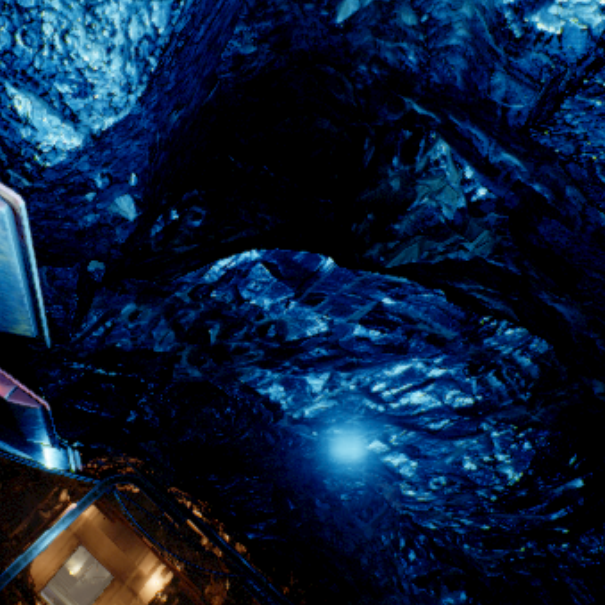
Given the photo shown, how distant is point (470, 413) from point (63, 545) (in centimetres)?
2143

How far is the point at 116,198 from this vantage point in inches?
118

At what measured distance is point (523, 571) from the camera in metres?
6.78

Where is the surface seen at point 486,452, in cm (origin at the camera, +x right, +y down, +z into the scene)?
(124, 104, 440)

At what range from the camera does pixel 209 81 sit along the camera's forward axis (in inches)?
129

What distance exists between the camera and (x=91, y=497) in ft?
35.6

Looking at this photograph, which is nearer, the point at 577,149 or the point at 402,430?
the point at 577,149

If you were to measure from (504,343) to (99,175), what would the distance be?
10.5 feet

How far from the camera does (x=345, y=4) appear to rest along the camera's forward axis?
301 cm

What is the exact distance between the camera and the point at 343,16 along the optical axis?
3.05 m

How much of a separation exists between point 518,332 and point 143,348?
2.88 meters

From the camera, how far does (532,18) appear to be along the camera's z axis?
2.63 m

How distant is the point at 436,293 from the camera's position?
4489 mm

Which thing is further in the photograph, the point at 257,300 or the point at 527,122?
the point at 257,300

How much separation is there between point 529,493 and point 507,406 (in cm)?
59

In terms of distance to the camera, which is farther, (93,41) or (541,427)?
(541,427)

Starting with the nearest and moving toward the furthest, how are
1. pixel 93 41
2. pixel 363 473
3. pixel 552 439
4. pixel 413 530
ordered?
pixel 93 41
pixel 552 439
pixel 363 473
pixel 413 530

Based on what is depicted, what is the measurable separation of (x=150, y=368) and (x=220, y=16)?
320 centimetres

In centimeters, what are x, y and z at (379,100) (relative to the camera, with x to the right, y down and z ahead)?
(47, -134, 385)

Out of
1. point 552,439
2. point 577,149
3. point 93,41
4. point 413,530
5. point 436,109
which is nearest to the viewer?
point 93,41

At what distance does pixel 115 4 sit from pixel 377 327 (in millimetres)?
2990

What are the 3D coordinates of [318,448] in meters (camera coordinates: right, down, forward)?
(0.10, 1.39, 5.66)

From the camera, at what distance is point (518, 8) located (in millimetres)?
2615
